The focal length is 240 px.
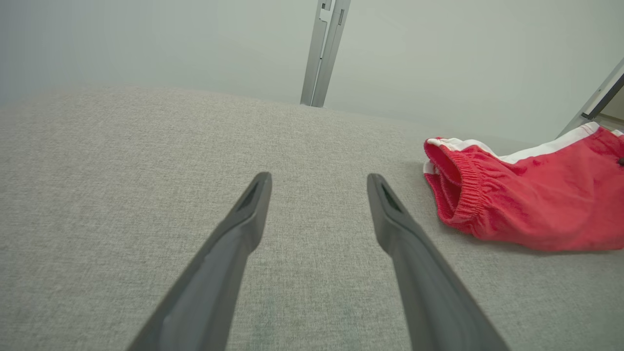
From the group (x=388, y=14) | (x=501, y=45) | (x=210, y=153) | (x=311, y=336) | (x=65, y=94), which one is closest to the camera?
(x=311, y=336)

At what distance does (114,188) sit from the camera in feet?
0.621

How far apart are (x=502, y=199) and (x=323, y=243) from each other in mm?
163

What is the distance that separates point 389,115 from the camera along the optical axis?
2.536 feet

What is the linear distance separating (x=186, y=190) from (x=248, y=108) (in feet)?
0.594

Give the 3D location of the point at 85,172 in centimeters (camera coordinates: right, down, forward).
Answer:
(-19.7, 0.6, 19.6)

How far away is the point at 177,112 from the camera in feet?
0.986

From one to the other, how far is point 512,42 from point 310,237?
855mm

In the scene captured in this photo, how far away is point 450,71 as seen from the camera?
2.293ft

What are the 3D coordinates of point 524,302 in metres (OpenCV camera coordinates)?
(0.175, 0.114, 0.184)

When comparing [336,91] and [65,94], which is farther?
[336,91]

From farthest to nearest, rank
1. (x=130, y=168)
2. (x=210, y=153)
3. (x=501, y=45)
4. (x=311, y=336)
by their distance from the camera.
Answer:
(x=501, y=45)
(x=210, y=153)
(x=130, y=168)
(x=311, y=336)

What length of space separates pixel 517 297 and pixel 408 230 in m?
0.200

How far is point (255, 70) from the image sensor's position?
652mm

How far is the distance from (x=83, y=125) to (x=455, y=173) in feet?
1.314

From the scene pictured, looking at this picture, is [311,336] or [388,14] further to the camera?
[388,14]

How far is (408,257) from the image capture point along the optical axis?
6.9cm

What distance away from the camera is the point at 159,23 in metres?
0.562

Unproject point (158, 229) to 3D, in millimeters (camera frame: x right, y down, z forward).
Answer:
(-113, 47, 169)

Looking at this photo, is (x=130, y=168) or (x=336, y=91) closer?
(x=130, y=168)

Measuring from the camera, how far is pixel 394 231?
0.077 meters

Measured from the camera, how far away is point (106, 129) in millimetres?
246

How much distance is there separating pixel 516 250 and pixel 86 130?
1.507 ft
